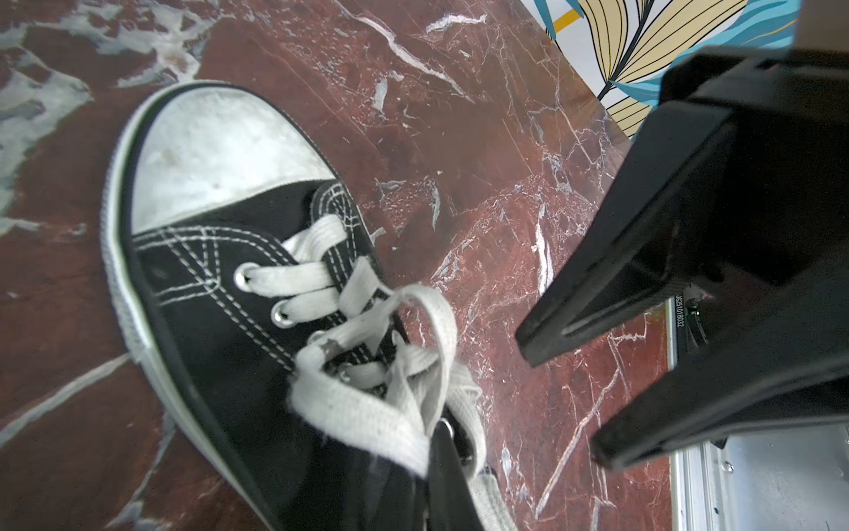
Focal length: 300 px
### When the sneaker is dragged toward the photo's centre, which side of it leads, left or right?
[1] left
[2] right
2

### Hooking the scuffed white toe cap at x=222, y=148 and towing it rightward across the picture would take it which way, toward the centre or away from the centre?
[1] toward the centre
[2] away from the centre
1

